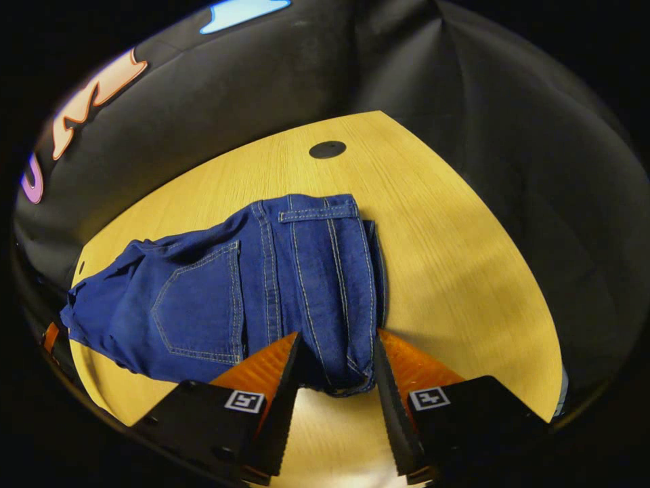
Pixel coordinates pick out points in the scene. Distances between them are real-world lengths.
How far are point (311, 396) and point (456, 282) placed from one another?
155 mm

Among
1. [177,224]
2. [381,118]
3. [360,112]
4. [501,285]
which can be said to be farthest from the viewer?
[360,112]

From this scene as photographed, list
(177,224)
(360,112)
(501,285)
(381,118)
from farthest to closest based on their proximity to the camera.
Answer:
(360,112)
(381,118)
(177,224)
(501,285)

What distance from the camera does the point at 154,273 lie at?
0.648 ft

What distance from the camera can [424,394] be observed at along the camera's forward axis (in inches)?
2.24

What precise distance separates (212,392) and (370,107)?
0.569 metres

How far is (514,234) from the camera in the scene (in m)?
0.403

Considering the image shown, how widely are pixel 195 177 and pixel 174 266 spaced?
27.1 cm

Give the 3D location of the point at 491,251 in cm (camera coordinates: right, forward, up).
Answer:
(15.5, 15.9, -0.7)

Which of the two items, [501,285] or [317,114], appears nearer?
[501,285]

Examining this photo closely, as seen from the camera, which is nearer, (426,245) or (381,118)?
(426,245)

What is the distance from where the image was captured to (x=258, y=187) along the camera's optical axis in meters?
0.290

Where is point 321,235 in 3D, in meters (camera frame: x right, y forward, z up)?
(-0.002, 0.167, 0.007)

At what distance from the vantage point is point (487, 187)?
0.444 metres

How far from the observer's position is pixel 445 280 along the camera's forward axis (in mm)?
158

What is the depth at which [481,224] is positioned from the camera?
177 millimetres

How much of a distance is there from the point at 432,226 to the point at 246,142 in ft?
1.366

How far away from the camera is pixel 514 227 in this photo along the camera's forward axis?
1.304 feet

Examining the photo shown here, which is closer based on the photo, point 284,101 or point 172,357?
point 172,357

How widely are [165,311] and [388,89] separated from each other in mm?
600

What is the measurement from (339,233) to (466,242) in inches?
4.75

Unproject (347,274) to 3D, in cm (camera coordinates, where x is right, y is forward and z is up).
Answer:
(1.6, 15.3, -2.4)

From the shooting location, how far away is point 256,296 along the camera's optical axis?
0.541 ft
